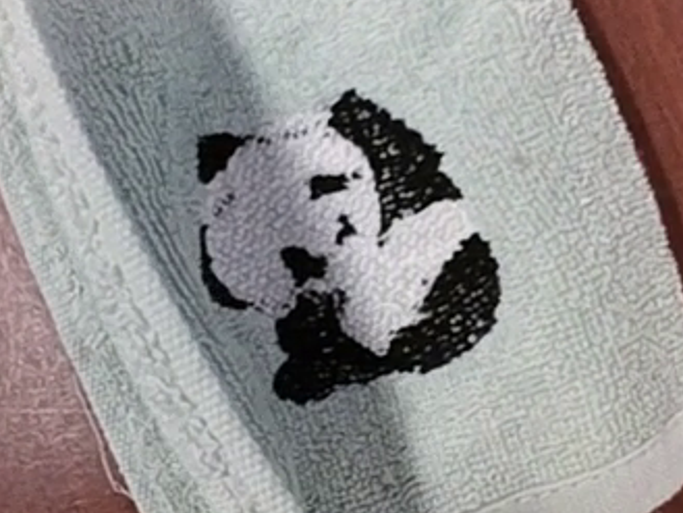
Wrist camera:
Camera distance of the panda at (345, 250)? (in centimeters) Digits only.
13.7
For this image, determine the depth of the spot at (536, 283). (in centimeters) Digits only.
13.6
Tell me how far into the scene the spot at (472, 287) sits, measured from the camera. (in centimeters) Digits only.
13.7
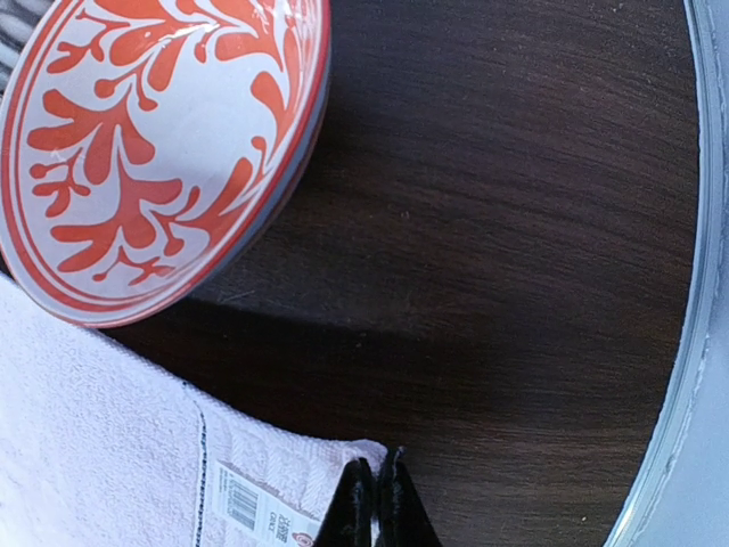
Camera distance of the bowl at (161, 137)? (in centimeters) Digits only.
11.5
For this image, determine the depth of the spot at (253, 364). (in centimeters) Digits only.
12.6
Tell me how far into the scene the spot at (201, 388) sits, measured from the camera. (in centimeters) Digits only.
12.9
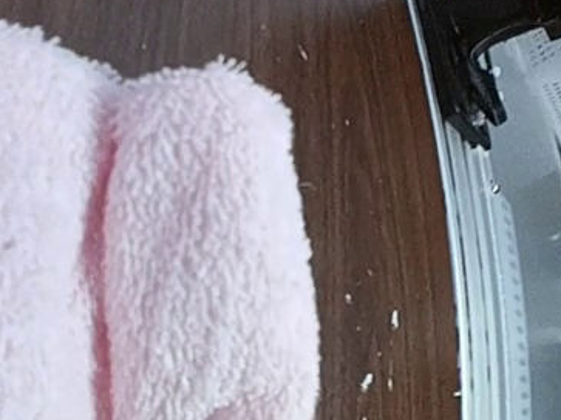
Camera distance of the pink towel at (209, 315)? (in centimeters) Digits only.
7.7
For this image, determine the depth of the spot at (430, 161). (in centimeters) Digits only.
26.5
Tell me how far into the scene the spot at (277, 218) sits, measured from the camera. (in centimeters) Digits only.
8.3
